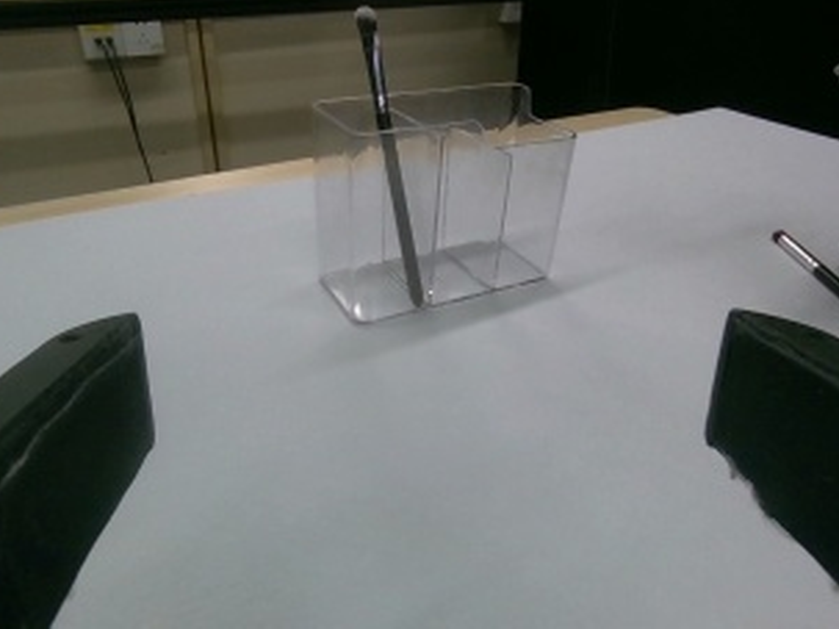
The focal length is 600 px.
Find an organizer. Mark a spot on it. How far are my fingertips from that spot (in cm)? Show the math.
Where the fingertips would meet: at (424, 331), depth ≈ 11.2 cm
Organizer: at (483, 159), depth ≈ 28.8 cm
Ahead = object depth - fingertip depth = 28.8 - 11.2 = 17.6 cm
Right of the fingertips ≈ 4.5 cm
Down from the fingertips ≈ -7.2 cm
Distance = √(ahead² + right² + down²) = √(17.6² + 4.5² + (-7.2)²) = 19.5 cm
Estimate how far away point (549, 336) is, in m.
0.30
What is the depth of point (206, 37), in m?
1.42
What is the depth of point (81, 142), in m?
1.37
